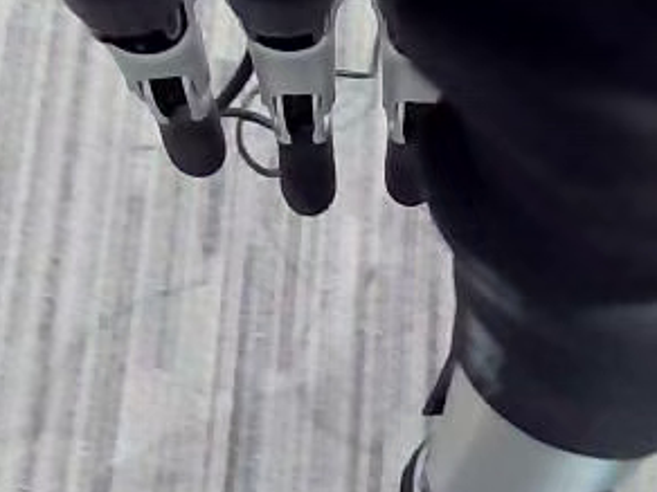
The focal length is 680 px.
how much farther is the spot at column 73, row 311 compared to the spot at column 118, row 5
Give it in cm.
I'd say 40.7 cm.
the depth at the spot at column 79, row 362, in cm?
It's 50.2 cm away.
How far off is the spot at column 127, row 106 from whoever took this picture, in cm?
54.7 cm from the camera.
How far does the camera sit from the spot at column 280, row 349, in cm?
It's roughly 53.0 cm from the lens.
